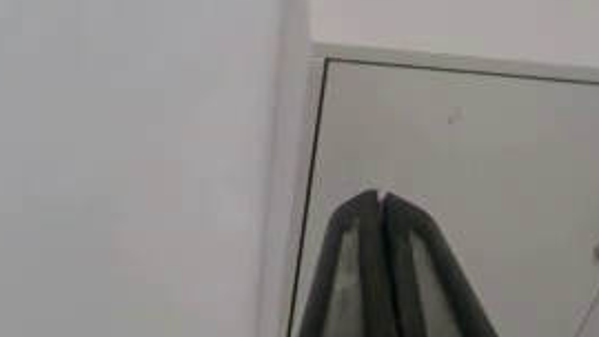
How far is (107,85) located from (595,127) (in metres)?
0.477

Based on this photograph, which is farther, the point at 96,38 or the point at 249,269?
the point at 249,269

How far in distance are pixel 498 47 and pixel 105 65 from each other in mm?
429

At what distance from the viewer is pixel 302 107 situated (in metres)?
0.423

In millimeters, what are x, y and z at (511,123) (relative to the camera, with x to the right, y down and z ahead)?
(130, -27, 446)

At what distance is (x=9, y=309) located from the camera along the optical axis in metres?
0.923

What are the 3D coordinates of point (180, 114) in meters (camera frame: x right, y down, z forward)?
(-0.122, -0.054, 0.761)

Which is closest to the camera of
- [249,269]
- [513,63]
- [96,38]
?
[513,63]

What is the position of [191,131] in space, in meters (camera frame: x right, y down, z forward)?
(-0.113, -0.037, 0.774)

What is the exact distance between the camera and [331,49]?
405 millimetres

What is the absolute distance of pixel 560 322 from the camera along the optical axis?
1.868ft

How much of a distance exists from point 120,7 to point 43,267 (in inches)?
14.10

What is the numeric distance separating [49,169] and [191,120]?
0.170 meters

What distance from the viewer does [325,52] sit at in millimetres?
405

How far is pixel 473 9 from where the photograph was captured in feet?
1.547

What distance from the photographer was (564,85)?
43.3 cm

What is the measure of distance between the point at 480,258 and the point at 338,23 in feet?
0.661

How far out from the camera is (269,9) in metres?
0.699

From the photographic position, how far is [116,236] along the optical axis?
856mm

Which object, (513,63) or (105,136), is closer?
(513,63)

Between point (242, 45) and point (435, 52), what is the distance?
337mm

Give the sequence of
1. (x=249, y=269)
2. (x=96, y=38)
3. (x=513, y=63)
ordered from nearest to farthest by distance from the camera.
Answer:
(x=513, y=63) → (x=96, y=38) → (x=249, y=269)
